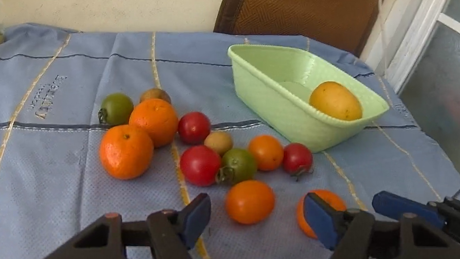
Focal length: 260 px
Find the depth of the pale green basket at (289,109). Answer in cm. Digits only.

23.4

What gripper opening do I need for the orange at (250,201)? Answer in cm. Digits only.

3.3

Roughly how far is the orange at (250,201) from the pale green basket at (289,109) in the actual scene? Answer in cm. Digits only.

10.6

